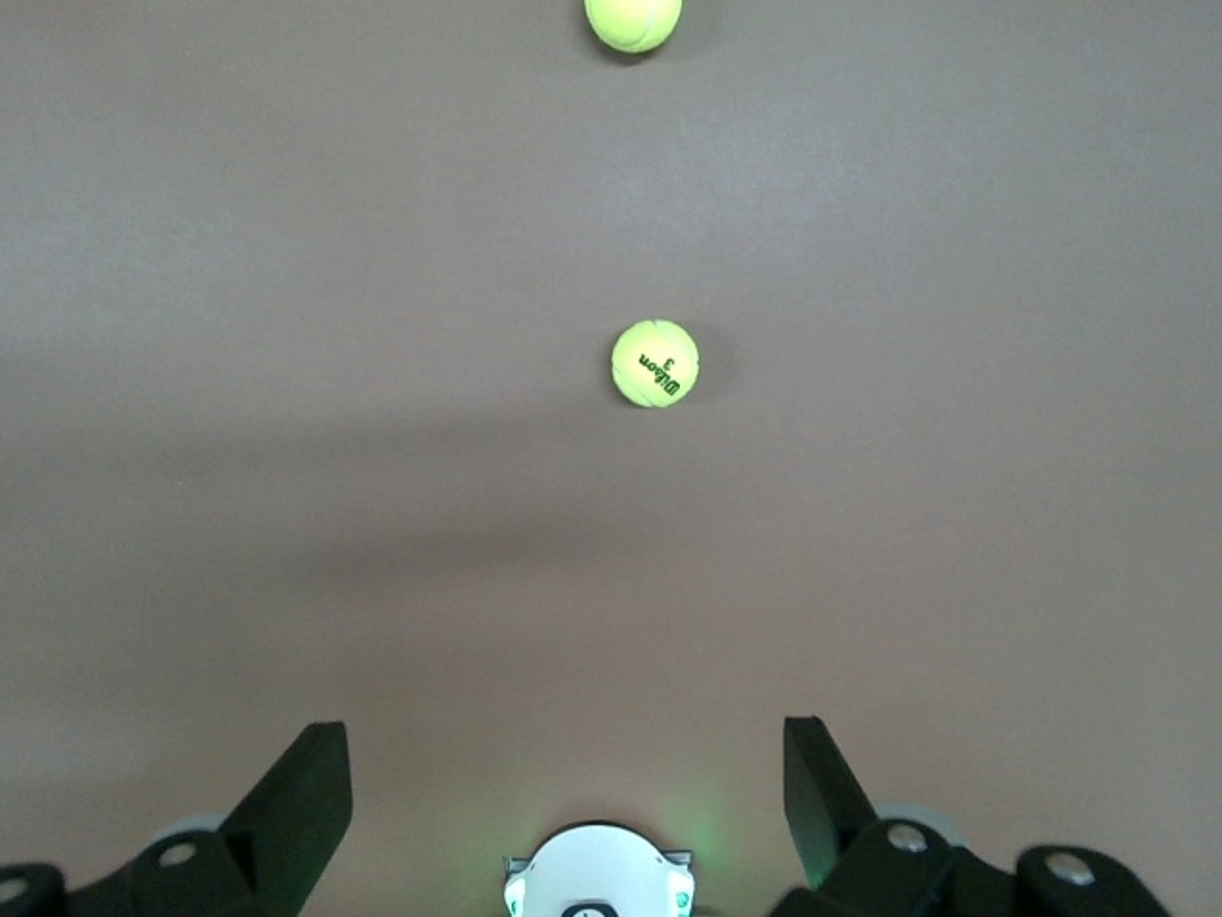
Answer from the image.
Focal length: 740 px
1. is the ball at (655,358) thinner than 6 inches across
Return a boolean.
true
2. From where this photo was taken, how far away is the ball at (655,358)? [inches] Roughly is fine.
22 inches
